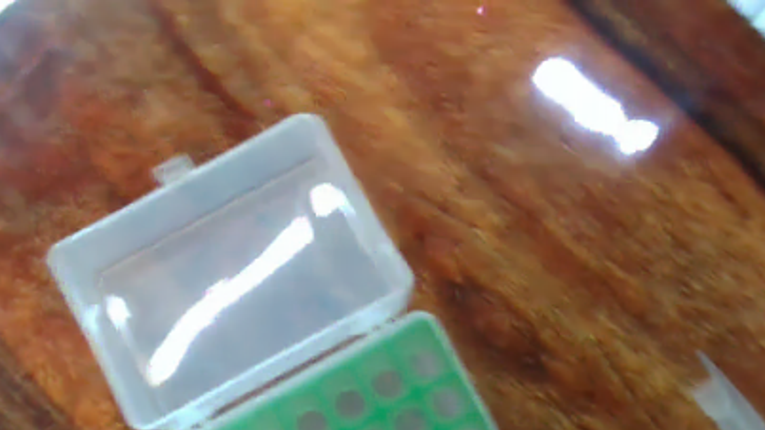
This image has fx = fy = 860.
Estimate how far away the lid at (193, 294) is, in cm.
45.5
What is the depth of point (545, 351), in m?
0.46
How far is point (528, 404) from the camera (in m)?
0.46
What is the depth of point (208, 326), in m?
0.46
